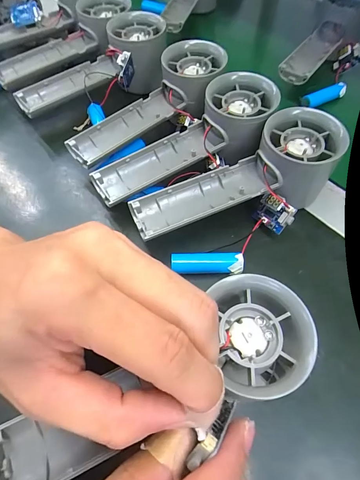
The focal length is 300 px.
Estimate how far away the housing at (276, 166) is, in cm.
22.3
